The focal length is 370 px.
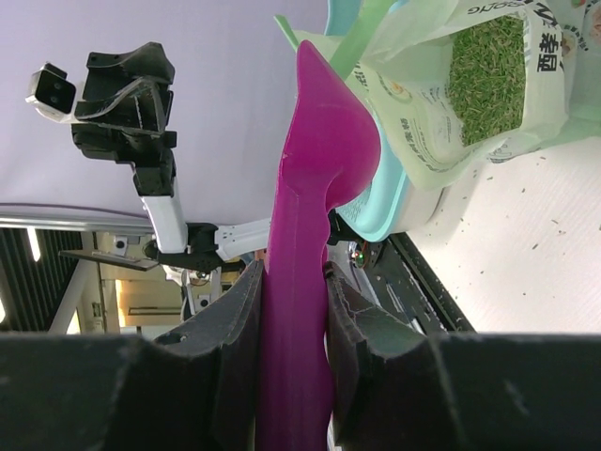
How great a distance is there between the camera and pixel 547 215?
402 mm

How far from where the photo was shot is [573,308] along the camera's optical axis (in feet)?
1.208

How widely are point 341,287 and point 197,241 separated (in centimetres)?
69.3

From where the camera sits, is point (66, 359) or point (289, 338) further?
point (289, 338)

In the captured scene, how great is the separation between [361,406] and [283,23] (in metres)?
0.327

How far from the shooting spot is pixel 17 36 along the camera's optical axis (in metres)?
0.735

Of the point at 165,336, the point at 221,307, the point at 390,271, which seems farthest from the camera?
the point at 390,271

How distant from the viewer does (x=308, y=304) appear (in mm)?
117

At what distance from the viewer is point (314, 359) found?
0.354 feet

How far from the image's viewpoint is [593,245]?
13.89 inches

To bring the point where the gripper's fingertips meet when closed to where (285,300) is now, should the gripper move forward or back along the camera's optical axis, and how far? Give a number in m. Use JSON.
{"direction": "back", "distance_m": 0.031}

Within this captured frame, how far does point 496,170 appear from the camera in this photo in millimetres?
473

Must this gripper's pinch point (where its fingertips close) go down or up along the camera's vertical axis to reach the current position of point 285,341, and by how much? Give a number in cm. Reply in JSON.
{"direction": "down", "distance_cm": 1.8}

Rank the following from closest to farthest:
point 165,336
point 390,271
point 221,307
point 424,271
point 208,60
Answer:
point 165,336, point 221,307, point 424,271, point 390,271, point 208,60

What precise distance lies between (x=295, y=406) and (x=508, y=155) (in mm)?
337

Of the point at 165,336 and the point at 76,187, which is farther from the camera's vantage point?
the point at 76,187

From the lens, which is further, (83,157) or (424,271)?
(83,157)

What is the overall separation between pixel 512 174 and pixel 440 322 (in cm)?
24.6

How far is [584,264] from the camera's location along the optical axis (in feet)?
1.179

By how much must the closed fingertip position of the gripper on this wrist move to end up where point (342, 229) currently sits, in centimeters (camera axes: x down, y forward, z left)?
(-1.0, 62.2, -9.0)

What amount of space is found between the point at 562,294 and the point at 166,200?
571mm

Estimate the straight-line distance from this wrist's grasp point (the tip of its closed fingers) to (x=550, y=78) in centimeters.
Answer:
23.3

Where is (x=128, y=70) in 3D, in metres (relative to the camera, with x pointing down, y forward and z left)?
(-0.184, 0.430, 0.204)

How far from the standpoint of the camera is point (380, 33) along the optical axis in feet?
0.890

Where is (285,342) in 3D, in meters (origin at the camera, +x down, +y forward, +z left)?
(0.035, 0.110, 0.004)

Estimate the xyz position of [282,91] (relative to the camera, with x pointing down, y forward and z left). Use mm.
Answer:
(-337, 915, 46)

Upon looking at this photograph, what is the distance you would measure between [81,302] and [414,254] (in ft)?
17.433
